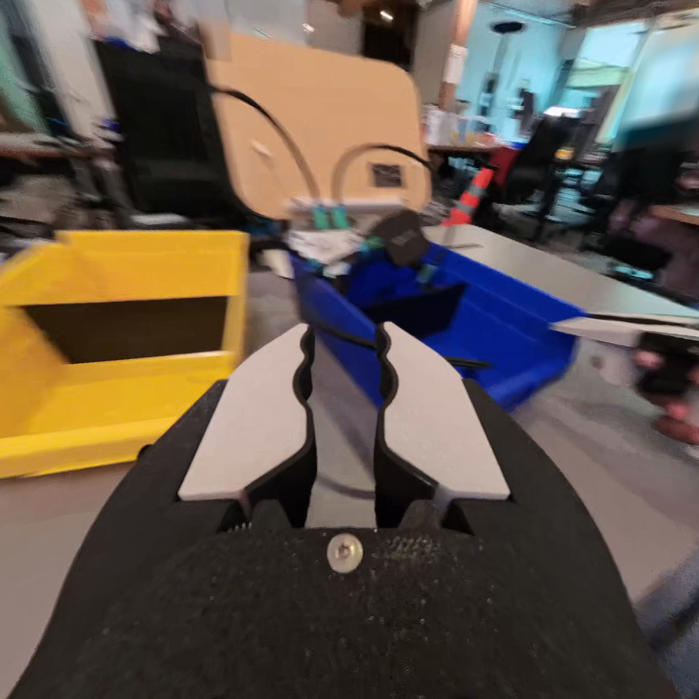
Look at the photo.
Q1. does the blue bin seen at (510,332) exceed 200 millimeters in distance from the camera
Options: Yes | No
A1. Yes

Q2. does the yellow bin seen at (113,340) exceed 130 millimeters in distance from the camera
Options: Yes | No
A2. Yes

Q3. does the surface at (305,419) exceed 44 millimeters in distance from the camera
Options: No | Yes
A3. Yes

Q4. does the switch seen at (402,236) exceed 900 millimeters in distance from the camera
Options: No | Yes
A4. No

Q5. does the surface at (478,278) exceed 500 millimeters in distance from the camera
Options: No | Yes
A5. No

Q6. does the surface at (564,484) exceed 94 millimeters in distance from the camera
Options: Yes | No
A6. No

